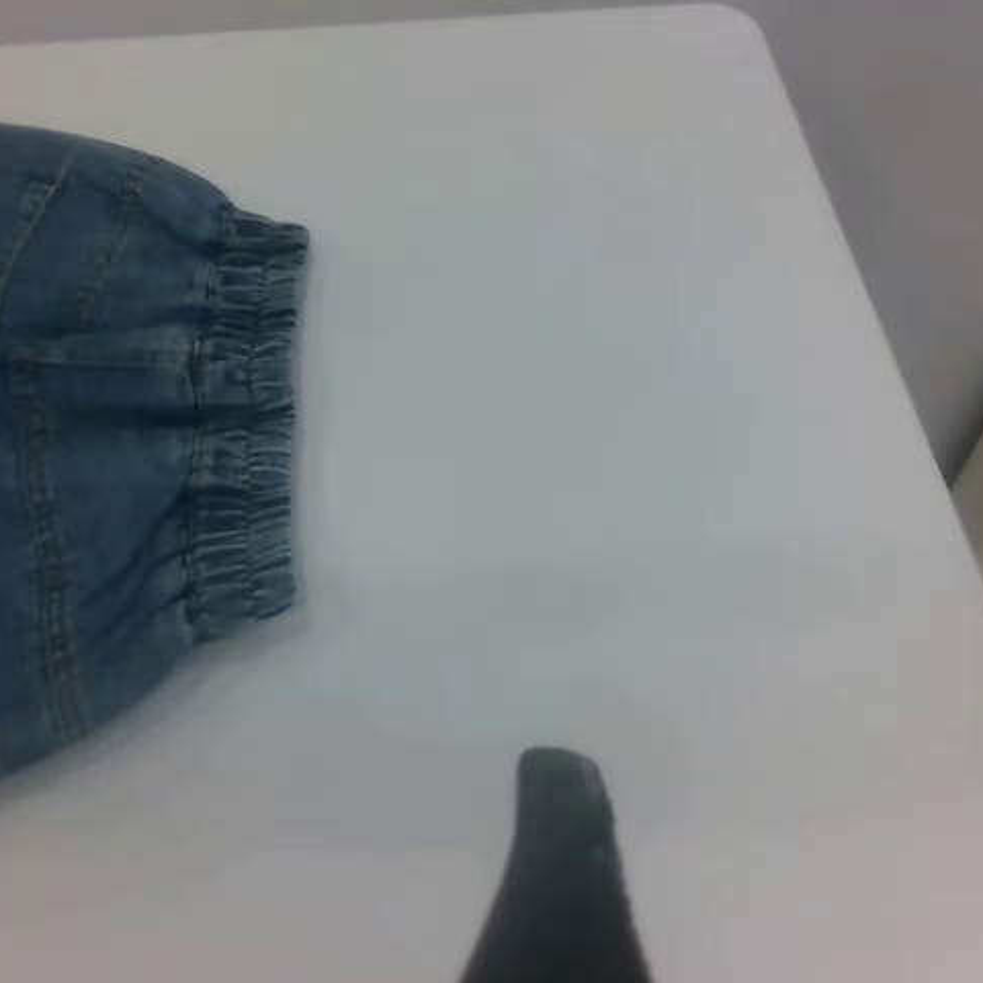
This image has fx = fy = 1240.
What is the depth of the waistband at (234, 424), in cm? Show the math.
Actual size ≈ 4.1 cm
Edges: (196, 423), (294, 427)
Size in the image = √((294 − 196)² + (427 − 423)²) = 98 px
Depth = focal length × actual size / size in the image = 1240 × 4.1 / 98 = 51.9 cm
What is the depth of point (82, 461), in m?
0.508
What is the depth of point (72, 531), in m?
0.488
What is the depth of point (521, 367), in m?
0.550
